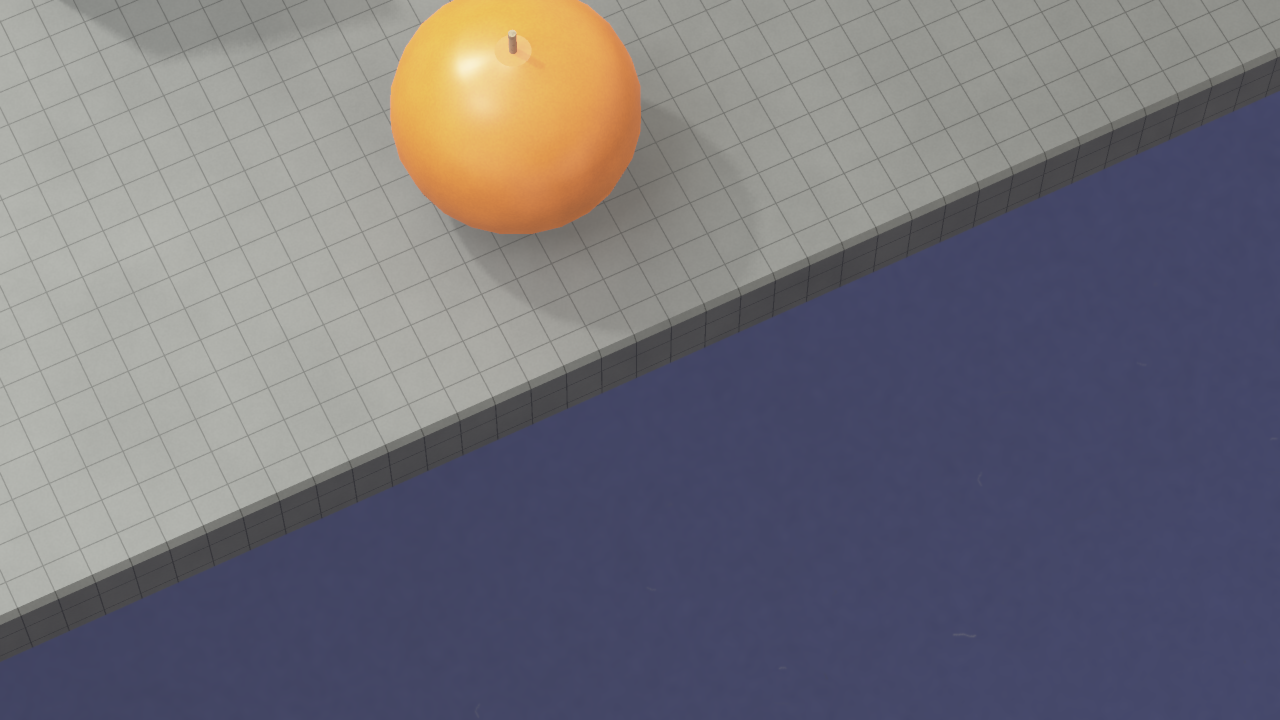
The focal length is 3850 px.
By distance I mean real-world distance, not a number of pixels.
distance the spot at pixel (85, 322) to the spot at pixel (496, 226) ... 13.3 cm
camera proximity the spot at pixel (464, 82) vs the spot at pixel (1082, 570) ... the spot at pixel (464, 82)
the spot at pixel (597, 115) depth estimate ... 116.3 cm
